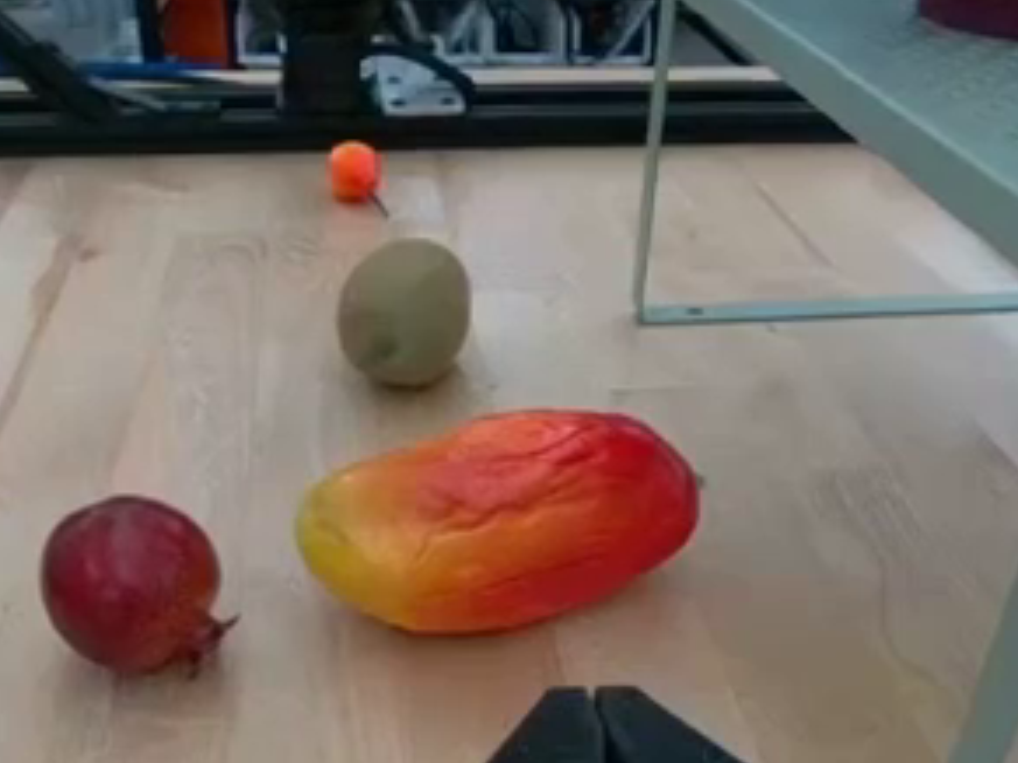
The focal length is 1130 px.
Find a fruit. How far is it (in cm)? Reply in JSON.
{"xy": [491, 526], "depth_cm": 31.8}
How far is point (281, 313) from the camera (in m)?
0.52
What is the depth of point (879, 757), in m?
0.30
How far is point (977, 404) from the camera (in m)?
0.46
